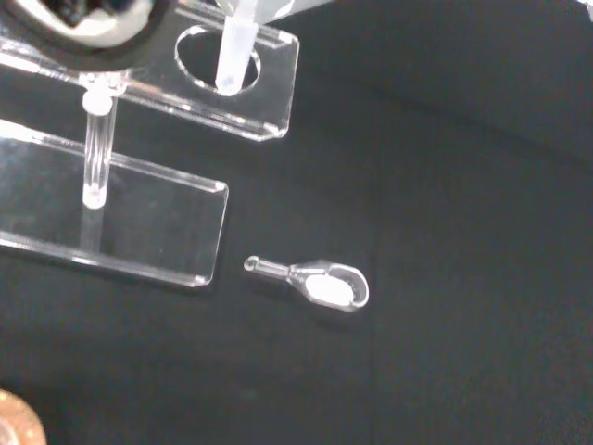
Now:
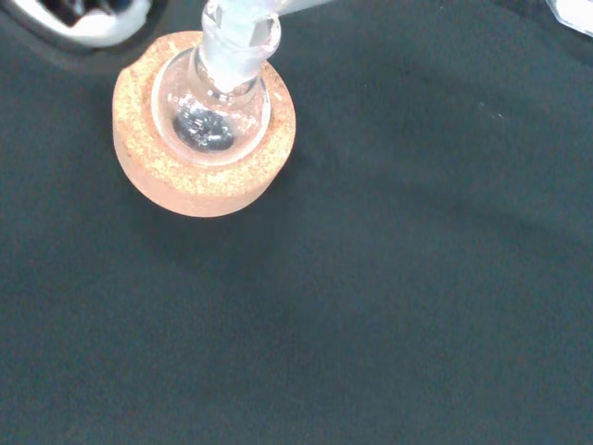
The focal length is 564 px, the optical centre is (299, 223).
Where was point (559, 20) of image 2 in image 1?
[309, 299]
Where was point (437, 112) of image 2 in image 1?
[194, 402]
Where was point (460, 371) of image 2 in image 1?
out of view
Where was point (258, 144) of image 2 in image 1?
out of view
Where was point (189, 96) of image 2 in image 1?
out of view
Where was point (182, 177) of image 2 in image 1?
out of view
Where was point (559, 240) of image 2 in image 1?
out of view
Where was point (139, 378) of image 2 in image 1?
out of view
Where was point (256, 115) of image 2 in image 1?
out of view
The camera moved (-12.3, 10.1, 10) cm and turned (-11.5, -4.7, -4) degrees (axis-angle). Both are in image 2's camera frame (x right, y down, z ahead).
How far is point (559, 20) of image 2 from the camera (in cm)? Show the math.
Same point in image 1: (309, 299)
Lens distortion: small
Corrected for the turn = (309, 299) rotated by (11.5, 4.7, 4) degrees = (354, 188)
Parallax in x = 354 - 559 = -205 px
Pixels from centre = 354 - 299 = 55 px
Depth = (focal length * move right - pixels from centre * move ahead) / parallax = (564 * (-12.3) - 55 * 10) / (-205) = (-6937.2 - 550) / (-205) = -7487.2 / (-205) = 36.5 cm
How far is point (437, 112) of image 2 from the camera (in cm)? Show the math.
Same point in image 1: (194, 402)
Lens distortion: small
Corrected for the turn = (194, 402) rotated by (11.5, 4.7, 4) degrees = (237, 276)
Parallax in x = 237 - 437 = -200 px
Pixels from centre = 237 - 299 = -62 px
Depth = (focal length * move right - pixels from centre * move ahead) / parallax = (564 * (-12.3) - (-62) * 10) / (-200) = (-6937.2 - (-620)) / (-200) = -6317.2 / (-200) = 31.6 cm
